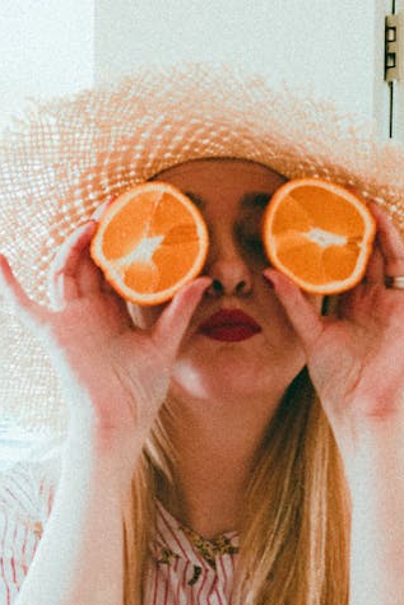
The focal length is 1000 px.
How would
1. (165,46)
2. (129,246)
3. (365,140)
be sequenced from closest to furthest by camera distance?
(129,246) → (365,140) → (165,46)

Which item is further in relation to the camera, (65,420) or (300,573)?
(65,420)

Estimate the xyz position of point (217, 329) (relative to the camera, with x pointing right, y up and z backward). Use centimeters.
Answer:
(1, -2, -86)

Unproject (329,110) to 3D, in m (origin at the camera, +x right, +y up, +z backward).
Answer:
(0.12, 0.18, -0.94)

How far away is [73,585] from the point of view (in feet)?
2.48

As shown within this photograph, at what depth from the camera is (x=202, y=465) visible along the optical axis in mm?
957

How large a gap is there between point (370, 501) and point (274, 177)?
0.99 ft

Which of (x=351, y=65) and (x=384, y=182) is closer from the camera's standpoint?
(x=384, y=182)

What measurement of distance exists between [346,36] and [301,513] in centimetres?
110

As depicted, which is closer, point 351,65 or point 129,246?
point 129,246

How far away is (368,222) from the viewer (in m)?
0.81

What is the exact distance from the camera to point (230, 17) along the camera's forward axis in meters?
1.79

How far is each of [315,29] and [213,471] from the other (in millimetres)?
1067

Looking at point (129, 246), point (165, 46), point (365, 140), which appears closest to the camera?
point (129, 246)

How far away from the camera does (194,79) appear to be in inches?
36.6

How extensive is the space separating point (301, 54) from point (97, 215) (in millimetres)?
1053

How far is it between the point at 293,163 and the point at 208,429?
256 mm

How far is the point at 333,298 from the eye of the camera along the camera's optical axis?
91cm

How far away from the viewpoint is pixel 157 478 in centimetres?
97

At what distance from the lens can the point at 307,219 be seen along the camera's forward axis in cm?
80

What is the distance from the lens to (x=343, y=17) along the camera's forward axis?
1.79 metres

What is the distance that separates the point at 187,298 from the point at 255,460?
237 mm

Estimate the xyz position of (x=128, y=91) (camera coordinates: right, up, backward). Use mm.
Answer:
(-65, 186, -909)
